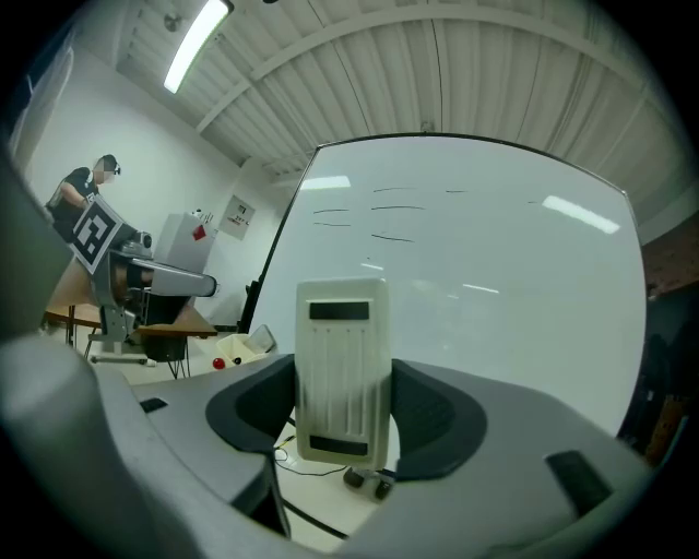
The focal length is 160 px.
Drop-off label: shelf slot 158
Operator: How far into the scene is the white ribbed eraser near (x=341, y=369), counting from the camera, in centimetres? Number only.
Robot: 7.7
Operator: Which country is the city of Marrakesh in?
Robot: Marrakesh is in Morocco.
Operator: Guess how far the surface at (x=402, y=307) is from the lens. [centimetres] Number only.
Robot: 30.9
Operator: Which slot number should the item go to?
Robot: It should go to slot 158.
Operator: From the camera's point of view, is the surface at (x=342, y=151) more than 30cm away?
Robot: Yes.
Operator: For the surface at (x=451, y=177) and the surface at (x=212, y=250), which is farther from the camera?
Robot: surface at (x=212, y=250)
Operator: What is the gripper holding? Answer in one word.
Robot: Eraser
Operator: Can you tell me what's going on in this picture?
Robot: A gripper holds a pale ribbed object in front of a large whiteboard, with a person and a robot arm off to the left of the room.
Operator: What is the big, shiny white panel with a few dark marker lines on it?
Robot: A whiteboard
